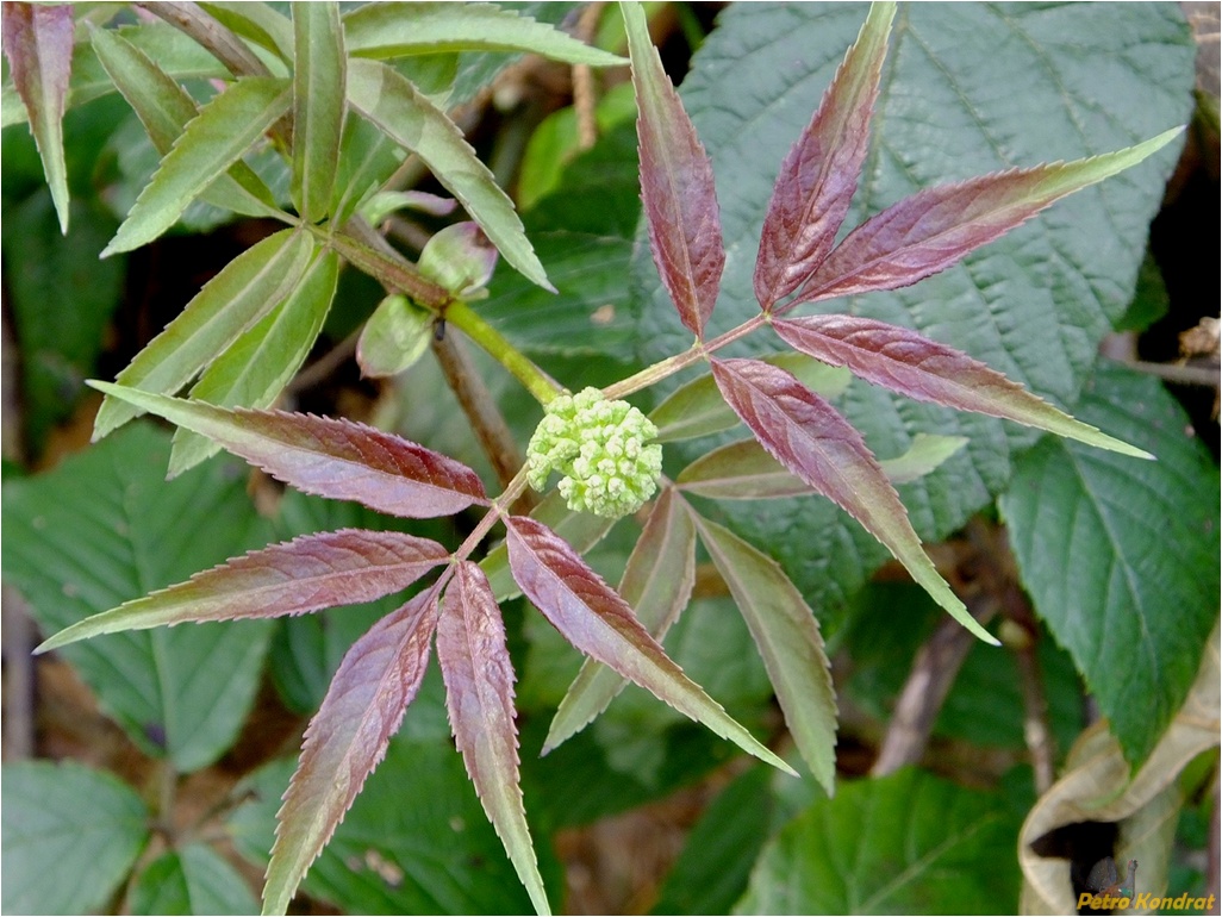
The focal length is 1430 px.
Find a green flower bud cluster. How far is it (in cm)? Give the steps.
Pixel: (597, 454)
Endpoints: (541, 420), (655, 490)
Size in pixels = sqrt((655 - 541)**2 + (490 - 420)**2) = 134 px
Physical size ~ 1.8 cm
Depth = focal length * physical size / size in pixels = 1430 * 1.8 / 134 = 19.2 cm
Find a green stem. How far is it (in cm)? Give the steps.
Pixel: (443, 310)
Endpoints: (312, 226), (561, 393)
Size in pixels = sqrt((561 - 312)**2 + (393 - 226)**2) = 300 px
Physical size ~ 4.4 cm
Depth = focal length * physical size / size in pixels = 1430 * 4.4 / 300 = 21.0 cm
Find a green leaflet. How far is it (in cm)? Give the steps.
Pixel: (774, 479)
Endpoints: (674, 479), (966, 443)
Size in pixels = sqrt((966 - 674)**2 + (479 - 443)**2) = 294 px
Physical size ~ 4.6 cm
Depth = focal length * physical size / size in pixels = 1430 * 4.6 / 294 = 22.4 cm
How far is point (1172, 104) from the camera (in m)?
0.25
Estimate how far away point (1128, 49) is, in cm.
25.5
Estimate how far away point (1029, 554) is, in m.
0.27
